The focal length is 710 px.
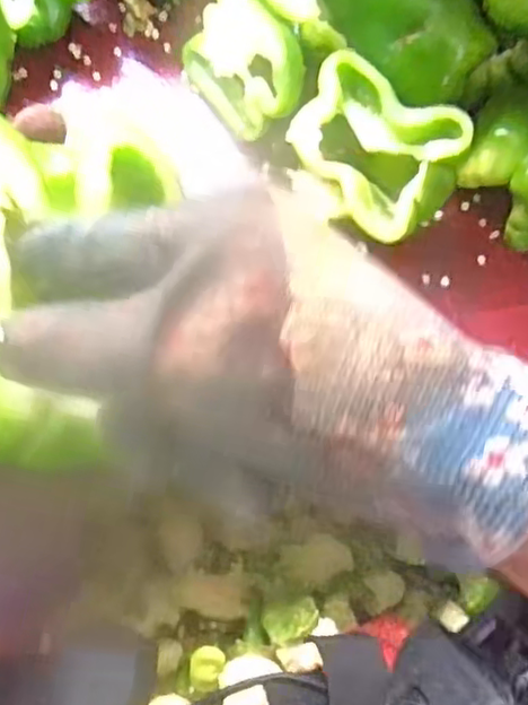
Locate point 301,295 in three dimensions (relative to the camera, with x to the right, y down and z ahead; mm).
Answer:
(8, -12, 154)

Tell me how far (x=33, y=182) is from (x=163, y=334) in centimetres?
8.2

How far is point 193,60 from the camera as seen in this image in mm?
446

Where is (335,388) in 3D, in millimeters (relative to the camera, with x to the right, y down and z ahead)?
(15, 8, 153)

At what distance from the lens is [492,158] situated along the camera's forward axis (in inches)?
15.52

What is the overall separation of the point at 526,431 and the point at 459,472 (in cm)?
1.6

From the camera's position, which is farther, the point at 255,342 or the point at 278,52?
the point at 278,52

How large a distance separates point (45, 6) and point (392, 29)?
0.19 m

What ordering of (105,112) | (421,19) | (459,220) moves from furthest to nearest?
(105,112), (459,220), (421,19)

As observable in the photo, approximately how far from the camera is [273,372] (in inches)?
6.05

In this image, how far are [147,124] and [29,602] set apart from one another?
1.138 ft

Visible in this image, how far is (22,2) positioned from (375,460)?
37.8 cm

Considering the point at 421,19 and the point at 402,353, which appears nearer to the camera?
the point at 402,353

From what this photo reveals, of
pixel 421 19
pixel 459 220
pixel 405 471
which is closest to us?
pixel 405 471

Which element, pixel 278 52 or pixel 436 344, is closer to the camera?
pixel 436 344

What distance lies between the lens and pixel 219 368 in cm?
15.7

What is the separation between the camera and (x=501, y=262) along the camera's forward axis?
40.6 centimetres

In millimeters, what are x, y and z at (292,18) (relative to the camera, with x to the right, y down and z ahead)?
(14, -175, 399)

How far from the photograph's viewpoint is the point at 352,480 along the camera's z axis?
0.504ft

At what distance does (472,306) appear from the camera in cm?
39.5

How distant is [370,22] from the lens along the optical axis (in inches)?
15.34

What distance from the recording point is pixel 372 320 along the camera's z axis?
157 mm
